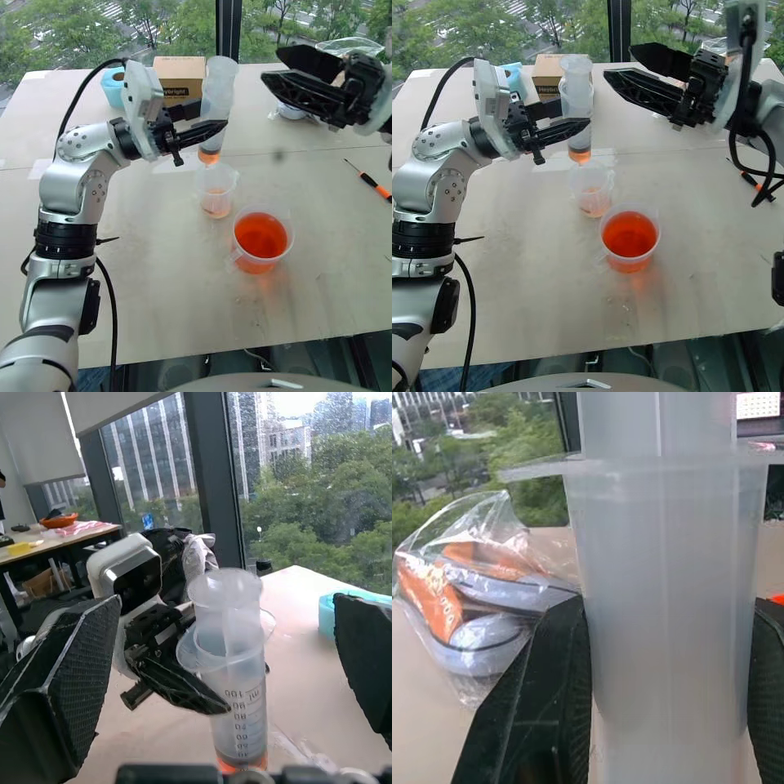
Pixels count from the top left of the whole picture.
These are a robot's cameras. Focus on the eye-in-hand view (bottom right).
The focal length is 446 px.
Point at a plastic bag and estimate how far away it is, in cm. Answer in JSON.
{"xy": [476, 594], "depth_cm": 36.3}
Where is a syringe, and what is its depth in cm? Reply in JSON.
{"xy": [660, 594], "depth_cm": 7.8}
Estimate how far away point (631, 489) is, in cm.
7.4
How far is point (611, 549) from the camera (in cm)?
7.8
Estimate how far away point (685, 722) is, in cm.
8.7
